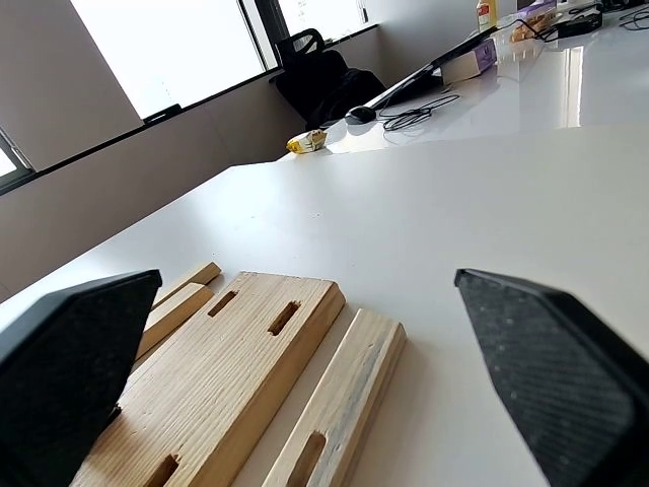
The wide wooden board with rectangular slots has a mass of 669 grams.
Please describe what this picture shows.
The picture shows slotted wooden pieces lying on a white tabletop between two dark gripper fingers, with a chair, a computer mouse, cables and other items in the background near a window.

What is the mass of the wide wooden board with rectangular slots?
The mass of the wide wooden board is 669 grams.

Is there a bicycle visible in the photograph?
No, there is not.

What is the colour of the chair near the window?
The chair near the window is black.

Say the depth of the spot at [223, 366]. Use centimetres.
Approximately 23.4 cm

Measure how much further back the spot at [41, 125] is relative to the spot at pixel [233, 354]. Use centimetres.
Approximately 93.3 cm

